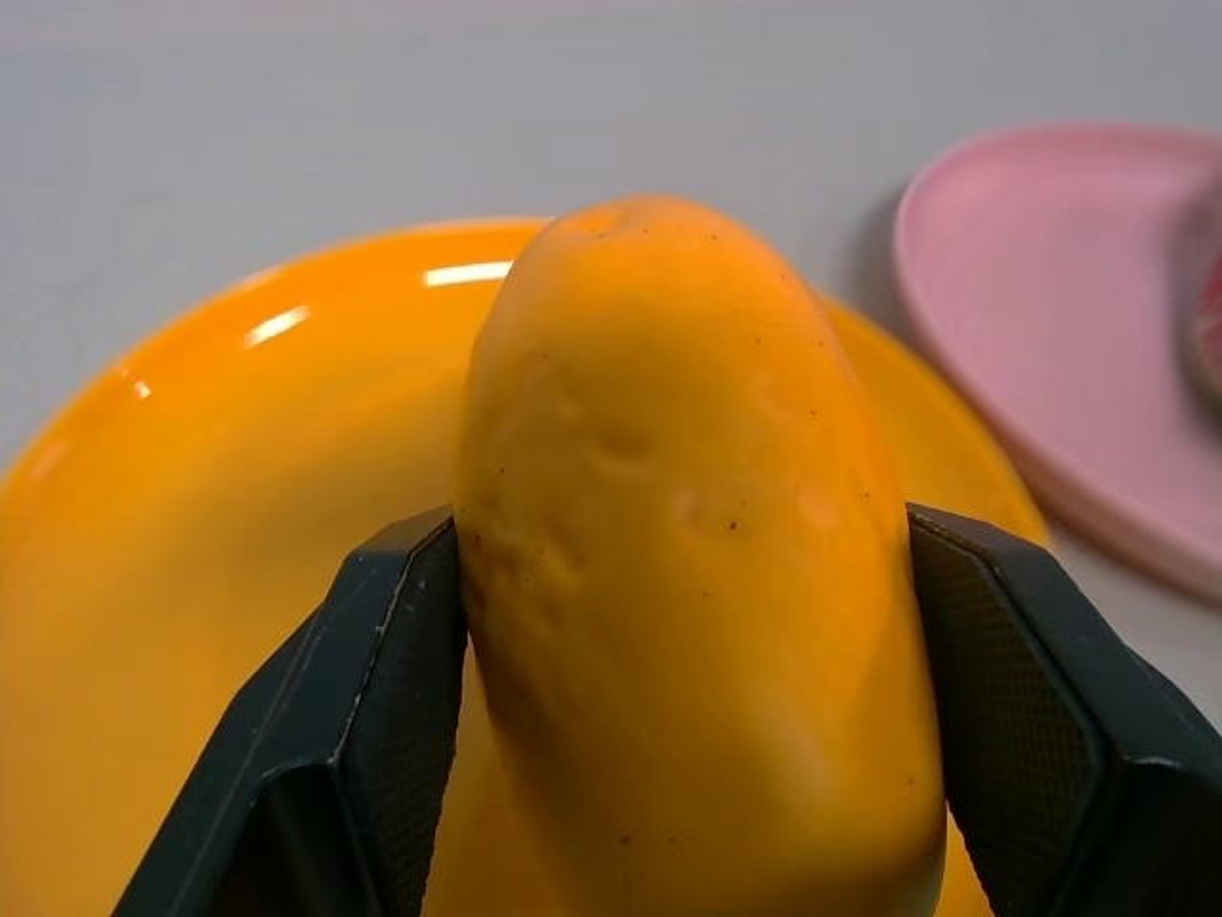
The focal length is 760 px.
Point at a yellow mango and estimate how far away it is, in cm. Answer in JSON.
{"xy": [694, 616], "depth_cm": 6.9}
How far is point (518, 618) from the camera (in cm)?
7.8
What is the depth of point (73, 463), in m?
0.162
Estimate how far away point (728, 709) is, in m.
0.067
